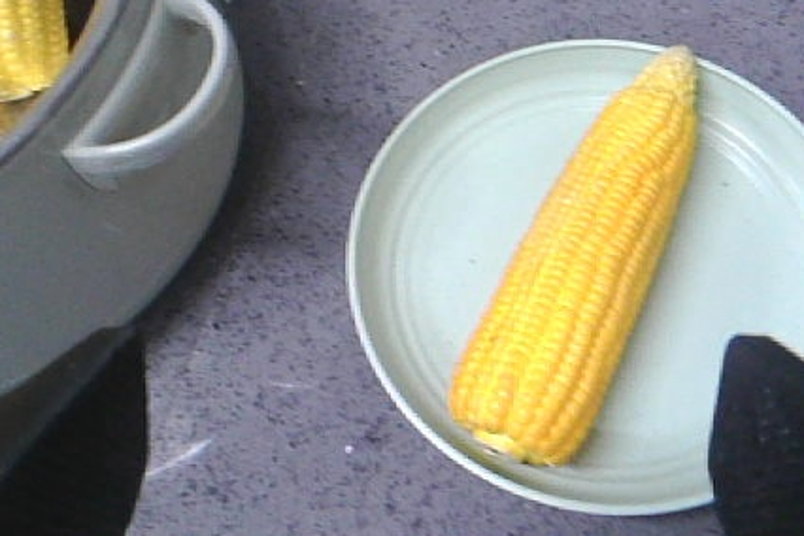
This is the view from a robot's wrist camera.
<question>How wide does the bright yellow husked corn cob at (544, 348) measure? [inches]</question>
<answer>approximately 2 inches</answer>
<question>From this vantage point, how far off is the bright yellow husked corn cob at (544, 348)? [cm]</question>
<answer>approximately 32 centimeters</answer>
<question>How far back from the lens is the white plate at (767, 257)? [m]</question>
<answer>approximately 0.37 meters</answer>
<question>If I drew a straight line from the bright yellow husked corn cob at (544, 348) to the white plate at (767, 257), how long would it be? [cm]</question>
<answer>approximately 11 centimeters</answer>
